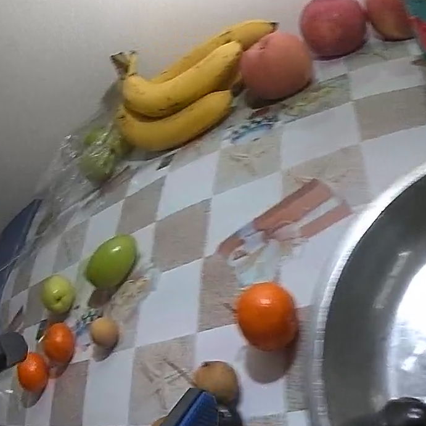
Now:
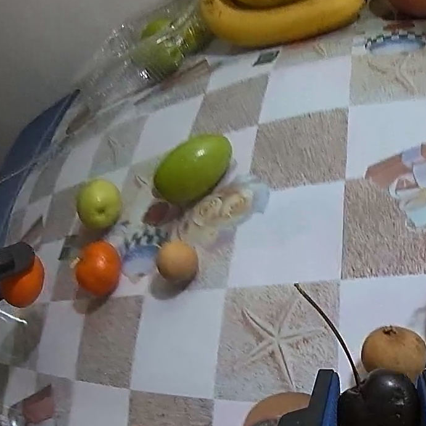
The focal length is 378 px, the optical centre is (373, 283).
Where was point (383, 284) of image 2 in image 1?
[220, 332]
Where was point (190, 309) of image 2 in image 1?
[114, 365]
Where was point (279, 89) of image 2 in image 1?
[170, 188]
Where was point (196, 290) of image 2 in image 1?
[118, 351]
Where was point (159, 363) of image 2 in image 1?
[99, 406]
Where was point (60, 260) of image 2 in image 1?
[37, 340]
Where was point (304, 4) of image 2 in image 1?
[187, 110]
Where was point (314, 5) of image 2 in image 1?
[194, 109]
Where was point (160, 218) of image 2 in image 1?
[98, 301]
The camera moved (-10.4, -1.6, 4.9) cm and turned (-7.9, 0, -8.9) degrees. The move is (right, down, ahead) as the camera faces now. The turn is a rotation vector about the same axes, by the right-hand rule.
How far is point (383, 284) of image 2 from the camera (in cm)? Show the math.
Same point in image 1: (220, 332)
Lens distortion: too large to triangulate
Estimated depth: about 18.0 cm
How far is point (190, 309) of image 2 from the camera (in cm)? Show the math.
Same point in image 1: (114, 365)
Lens distortion: too large to triangulate
Estimated depth: about 19.8 cm
